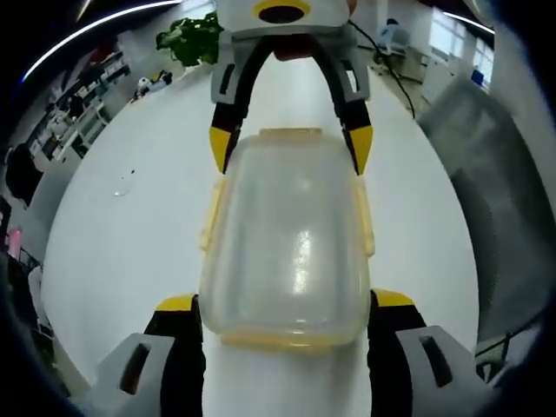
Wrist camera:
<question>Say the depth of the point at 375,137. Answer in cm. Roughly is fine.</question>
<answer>Around 26 centimetres</answer>
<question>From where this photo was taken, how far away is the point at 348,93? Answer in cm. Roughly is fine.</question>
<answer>Around 12 centimetres</answer>
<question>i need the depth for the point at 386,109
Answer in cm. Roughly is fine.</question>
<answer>Around 31 centimetres</answer>
